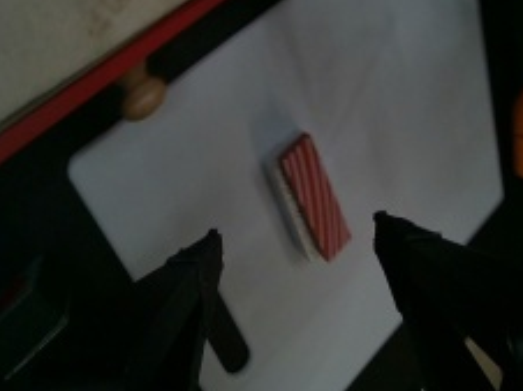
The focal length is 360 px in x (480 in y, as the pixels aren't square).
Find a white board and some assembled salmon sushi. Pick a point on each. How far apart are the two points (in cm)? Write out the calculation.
White board: pixel (424, 102), depth ≈ 34.8 cm
Assembled salmon sushi: pixel (313, 200), depth ≈ 27.5 cm
Offset across the image ≈ 13.2 cm
Depth offset = 34.8 − 27.5 = 7.3 cm
Straight-line distance = √(offset across the image² + depth offset²) = √(13.2² + 7.3²) = 15.1 cm
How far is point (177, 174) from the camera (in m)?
0.25
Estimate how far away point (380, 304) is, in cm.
37.2
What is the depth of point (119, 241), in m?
0.24
